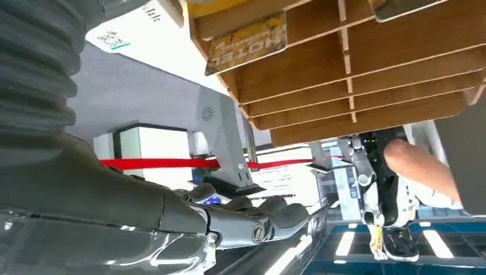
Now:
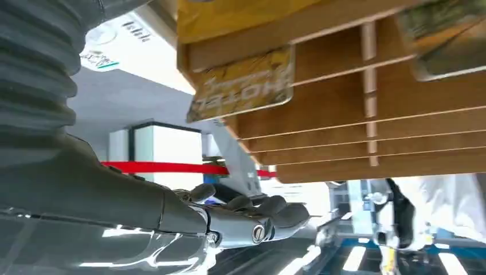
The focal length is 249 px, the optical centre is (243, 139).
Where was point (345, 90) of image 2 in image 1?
[326, 54]
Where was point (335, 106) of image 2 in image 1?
[319, 68]
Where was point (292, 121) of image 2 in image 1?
[284, 84]
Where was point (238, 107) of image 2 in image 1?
[247, 58]
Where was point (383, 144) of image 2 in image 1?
[360, 101]
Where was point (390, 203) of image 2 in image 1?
[375, 183]
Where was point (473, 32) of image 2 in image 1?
out of view
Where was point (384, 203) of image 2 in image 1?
[369, 184]
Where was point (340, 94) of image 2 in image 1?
[323, 58]
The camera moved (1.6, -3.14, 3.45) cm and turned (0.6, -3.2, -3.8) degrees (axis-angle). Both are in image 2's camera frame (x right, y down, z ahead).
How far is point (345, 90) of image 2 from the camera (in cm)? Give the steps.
Match in image 1: (326, 54)
Lens distortion: small
Without the rotation = (326, 54) rotated by (-0.6, 3.2, 3.8) degrees = (347, 61)
Parallax in y = 61 − 90 = -29 px
Pixels from centre = 61 − 139 = -78 px
Depth = (focal length × move down − pixels from centre × move ahead) / parallax = (249 × (-3.14) − (-78) × 3.45) / (-29) = (-781.86 − (-269.1)) / (-29) = -512.76 / (-29) = 17.7 cm
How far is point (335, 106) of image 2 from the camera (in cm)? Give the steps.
Match in image 1: (319, 68)
Lens distortion: small
Without the rotation = (319, 68) rotated by (-0.6, 3.2, 3.8) degrees = (339, 75)
Parallax in y = 75 − 106 = -31 px
Pixels from centre = 75 − 139 = -64 px
Depth = (focal length × move down − pixels from centre × move ahead) / parallax = (249 × (-3.14) − (-64) × 3.45) / (-31) = (-781.86 − (-220.8)) / (-31) = -561.06 / (-31) = 18.1 cm
